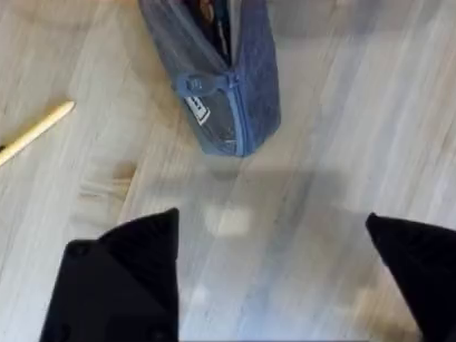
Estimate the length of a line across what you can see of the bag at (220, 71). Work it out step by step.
Physical size ≈ 8.4 cm
Edges: (173, 81), (276, 60)
Apparent size = √((276 - 173)² + (81 - 60)²) = 105 px
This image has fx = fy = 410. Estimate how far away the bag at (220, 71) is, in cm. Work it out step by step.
Distance from the camera = focal length · physical size / apparent size = 410 · 8.4 / 105 = 32.8 cm
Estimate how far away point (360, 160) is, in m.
0.363
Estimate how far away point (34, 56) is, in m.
0.407
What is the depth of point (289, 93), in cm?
37.3
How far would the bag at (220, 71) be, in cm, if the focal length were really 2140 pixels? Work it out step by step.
Distance from the camera = focal length · physical size / apparent size = 2140 · 8.4 / 105 = 171.2 cm
